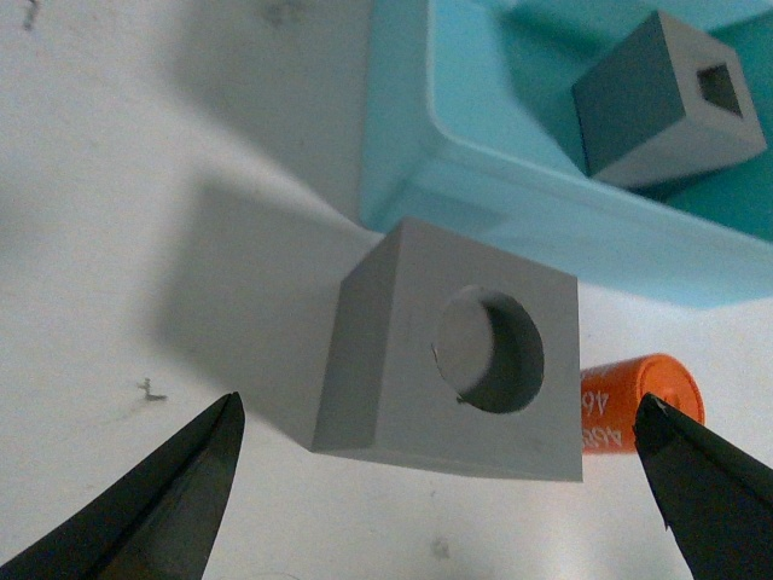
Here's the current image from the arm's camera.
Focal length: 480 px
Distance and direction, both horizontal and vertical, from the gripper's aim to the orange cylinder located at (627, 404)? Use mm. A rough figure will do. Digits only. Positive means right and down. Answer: [102, 84]
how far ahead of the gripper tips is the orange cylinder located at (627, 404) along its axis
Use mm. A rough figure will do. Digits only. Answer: 89
